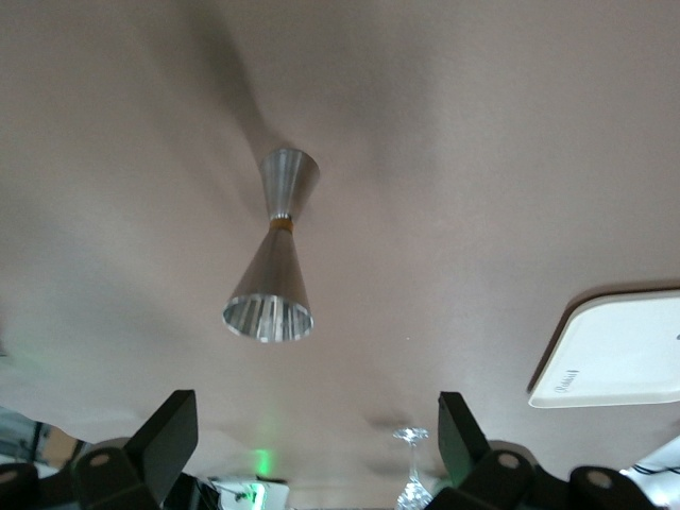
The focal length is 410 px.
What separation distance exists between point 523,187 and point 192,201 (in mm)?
238

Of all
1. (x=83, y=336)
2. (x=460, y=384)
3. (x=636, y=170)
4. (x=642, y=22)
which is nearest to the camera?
(x=642, y=22)

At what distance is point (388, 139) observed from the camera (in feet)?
0.847

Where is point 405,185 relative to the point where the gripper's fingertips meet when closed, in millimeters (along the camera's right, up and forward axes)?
(54, 114, 124)

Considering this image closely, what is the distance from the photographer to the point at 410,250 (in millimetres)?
345

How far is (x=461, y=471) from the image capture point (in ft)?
0.393

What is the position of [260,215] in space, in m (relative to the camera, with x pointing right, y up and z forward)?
(-0.063, 0.034, 0.315)

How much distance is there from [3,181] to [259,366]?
346 mm

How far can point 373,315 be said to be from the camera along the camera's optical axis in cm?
43.1

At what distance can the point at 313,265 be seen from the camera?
14.32 inches

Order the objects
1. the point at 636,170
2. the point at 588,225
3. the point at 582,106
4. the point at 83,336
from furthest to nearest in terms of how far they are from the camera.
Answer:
the point at 83,336
the point at 588,225
the point at 636,170
the point at 582,106

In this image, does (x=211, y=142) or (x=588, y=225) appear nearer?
(x=211, y=142)

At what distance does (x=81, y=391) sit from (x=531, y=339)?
654 millimetres

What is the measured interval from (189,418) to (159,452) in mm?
24

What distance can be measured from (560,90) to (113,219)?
0.323m

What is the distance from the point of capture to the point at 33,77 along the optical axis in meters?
0.228

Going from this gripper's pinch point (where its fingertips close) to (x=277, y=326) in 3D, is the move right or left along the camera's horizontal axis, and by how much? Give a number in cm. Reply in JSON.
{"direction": "left", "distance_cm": 2.6}

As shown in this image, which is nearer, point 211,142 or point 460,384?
point 211,142

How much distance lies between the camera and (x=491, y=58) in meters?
0.216

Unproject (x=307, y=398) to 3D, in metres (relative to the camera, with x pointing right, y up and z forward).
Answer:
(-0.055, -0.216, 0.639)

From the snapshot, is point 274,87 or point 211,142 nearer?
point 274,87

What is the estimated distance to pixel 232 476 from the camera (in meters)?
1.190

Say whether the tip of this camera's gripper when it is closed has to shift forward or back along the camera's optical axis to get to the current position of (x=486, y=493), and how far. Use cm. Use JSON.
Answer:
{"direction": "back", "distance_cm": 7.5}

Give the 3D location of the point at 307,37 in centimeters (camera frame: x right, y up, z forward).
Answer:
(-1.8, 11.4, 21.0)

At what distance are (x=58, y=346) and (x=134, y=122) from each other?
39.3 cm

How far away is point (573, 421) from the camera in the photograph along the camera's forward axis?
2.345ft

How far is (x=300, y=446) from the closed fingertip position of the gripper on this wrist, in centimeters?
80.8
